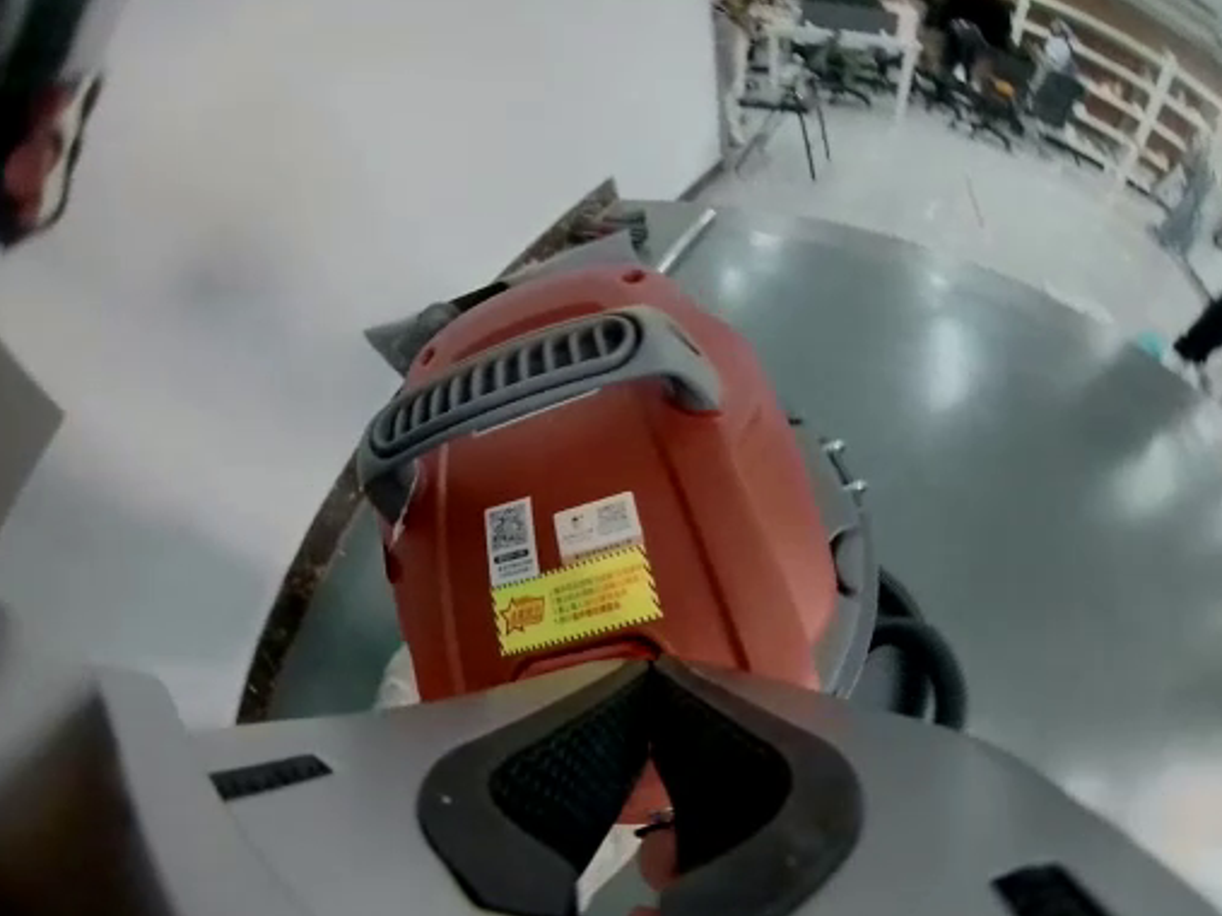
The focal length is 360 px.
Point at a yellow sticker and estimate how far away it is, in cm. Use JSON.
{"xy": [594, 596], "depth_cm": 12.1}
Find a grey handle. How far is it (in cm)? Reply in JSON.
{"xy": [555, 365], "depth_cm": 11.1}
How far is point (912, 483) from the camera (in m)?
0.53
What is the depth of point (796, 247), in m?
0.83
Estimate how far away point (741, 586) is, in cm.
11.7
